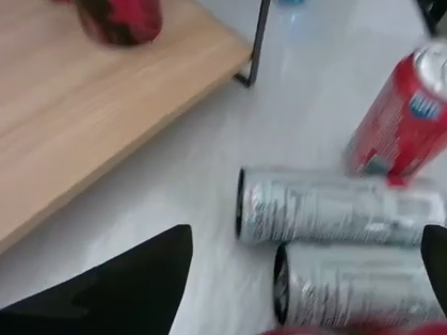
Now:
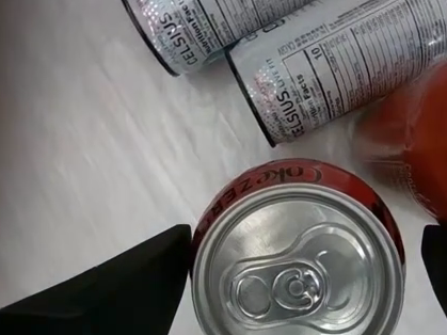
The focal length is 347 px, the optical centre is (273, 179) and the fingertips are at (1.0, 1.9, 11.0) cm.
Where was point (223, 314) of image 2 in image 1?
out of view
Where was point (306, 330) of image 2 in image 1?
out of view
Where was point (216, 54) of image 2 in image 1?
[271, 241]
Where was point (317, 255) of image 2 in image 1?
out of view
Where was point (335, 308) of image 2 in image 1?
out of view
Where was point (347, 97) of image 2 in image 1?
[349, 316]
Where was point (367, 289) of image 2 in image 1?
out of view
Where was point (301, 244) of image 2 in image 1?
out of view
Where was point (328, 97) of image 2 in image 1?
[337, 310]
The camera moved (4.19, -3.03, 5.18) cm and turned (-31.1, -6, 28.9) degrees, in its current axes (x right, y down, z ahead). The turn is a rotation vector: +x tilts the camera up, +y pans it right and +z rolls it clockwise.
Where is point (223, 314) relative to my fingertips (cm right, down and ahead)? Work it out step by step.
Same point in image 1: out of view, so can't triangulate
Depth by eye ≈ 9.1 cm
Right of the camera = (x - centre x) · depth / focal length = (223 - 273) · 9.1 / 347 = -1.3 cm
Down from the camera = (y - centre y) · depth / focal length = (314 - 179) · 9.1 / 347 = 3.5 cm
From the fingertips = (right, down, depth) - fingertips = (-1.3, 3.5, 9.1) - (1.0, 1.9, 11.0) = (-2.3, 1.6, -1.9) cm
If I closed now, would that point be between the fingertips? maybe
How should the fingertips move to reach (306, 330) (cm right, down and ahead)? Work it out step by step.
Same point in image 1: out of view, so can't triangulate
Depth by eye ≈ 9.1 cm
Right of the camera = (x - centre x) · depth / focal length = (306 - 273) · 9.1 / 347 = 0.9 cm
Down from the camera = (y - centre y) · depth / focal length = (330 - 179) · 9.1 / 347 = 4.0 cm
From the fingertips = (right, down, depth) - fingertips = (0.9, 4.0, 9.1) - (1.0, 1.9, 11.0) = (-0.1, 2.1, -1.9) cm
If I closed now, would that point be between the fingertips? maybe
